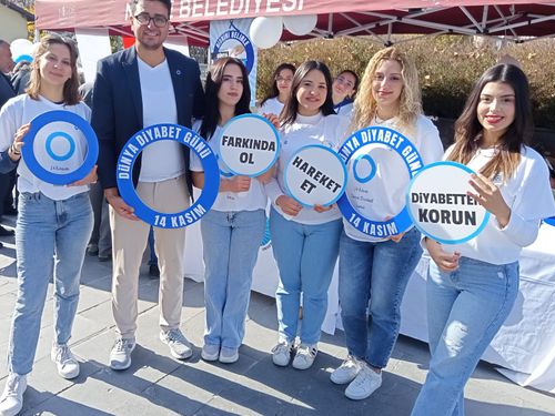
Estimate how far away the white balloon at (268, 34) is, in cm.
479.3
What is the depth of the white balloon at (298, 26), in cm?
471.9
